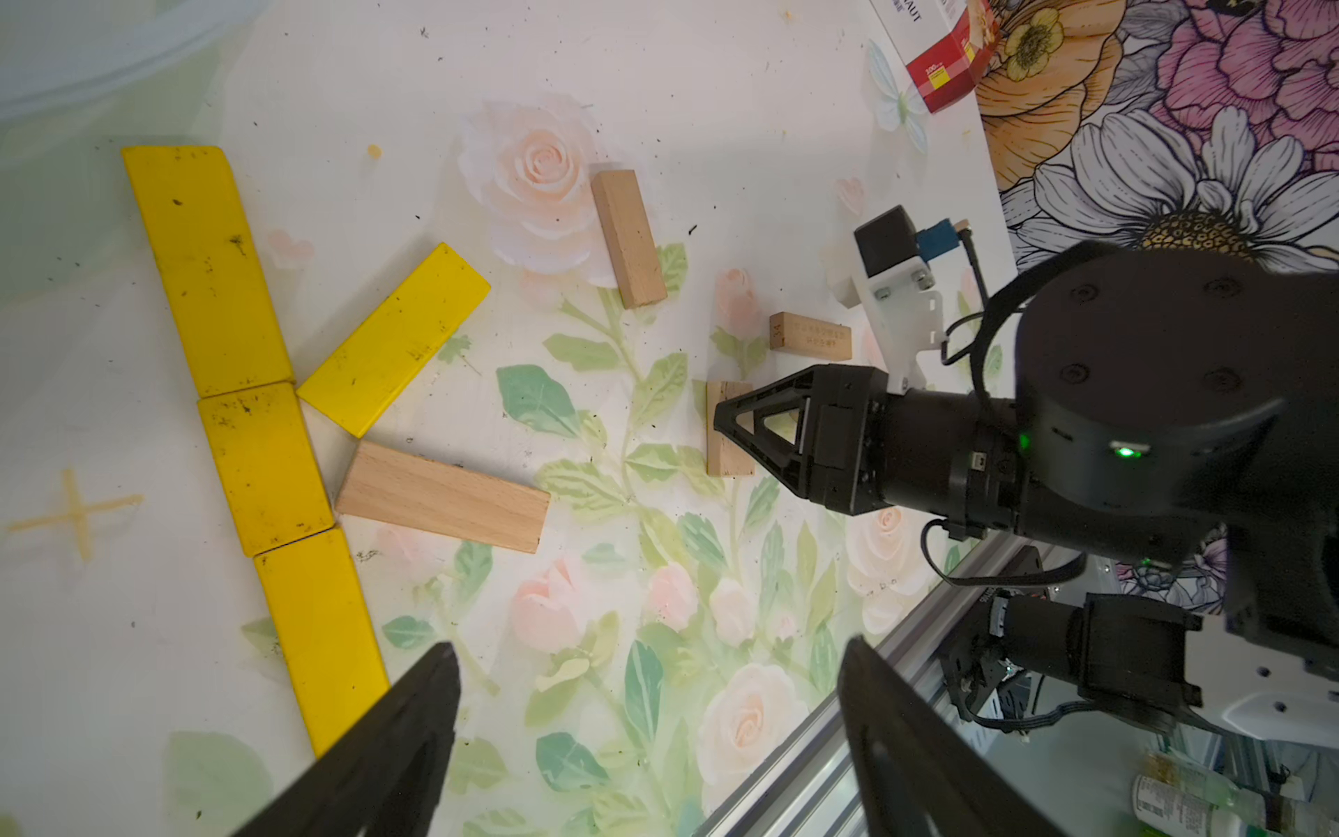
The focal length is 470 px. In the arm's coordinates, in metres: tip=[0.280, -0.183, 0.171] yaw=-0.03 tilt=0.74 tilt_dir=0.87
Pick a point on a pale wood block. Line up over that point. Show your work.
Pale wood block: at (726, 462)
Where the gripper would land: (498, 543)
Error right in the picture ≈ 0.145 m
Error up in the picture ≈ 0.033 m
Picture right, in the arm's axes = (cos(yaw), sin(yaw)) = (cos(-0.03), sin(-0.03)) = (1.000, -0.030)
Picture up, in the arm's axes = (-sin(yaw), cos(yaw)) = (0.030, 1.000)
Move = error right × picture right + error up × picture up = 0.145 × (1.000, -0.030) + 0.033 × (0.030, 1.000) = (0.146, 0.029) m
Goal = tip + move = (0.280, -0.183) + (0.146, 0.029) = (0.426, -0.154) m
Distance to move = √(0.146² + 0.029²) = 0.149 m
Already lined up (within 0.02 m)? 0.149 ≥ 0.02, so no
